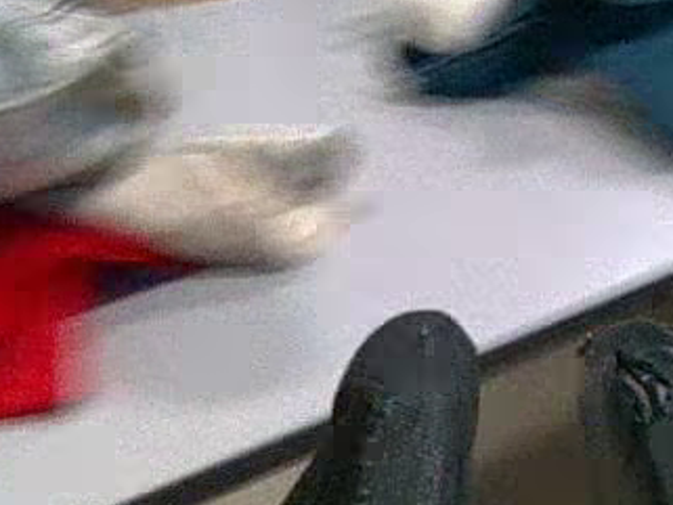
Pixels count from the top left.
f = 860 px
Question: Tell me: the point at (34,120) or the point at (422,218), which is nearer the camera?
[A] the point at (422,218) [B] the point at (34,120)
Answer: [B] the point at (34,120)

Question: Which is at less depth: the point at (298,363) or the point at (625,409)?
[A] the point at (625,409) [B] the point at (298,363)
Answer: [A] the point at (625,409)

Question: Where along the depth axis is the point at (529,319), counting from the camera?
[A] 736 millimeters [B] 361 millimeters [C] 1502 millimeters
Answer: [B] 361 millimeters

Question: is the point at (481,191) further away than 950 millimeters from cam
[A] Yes [B] No
Answer: [B] No

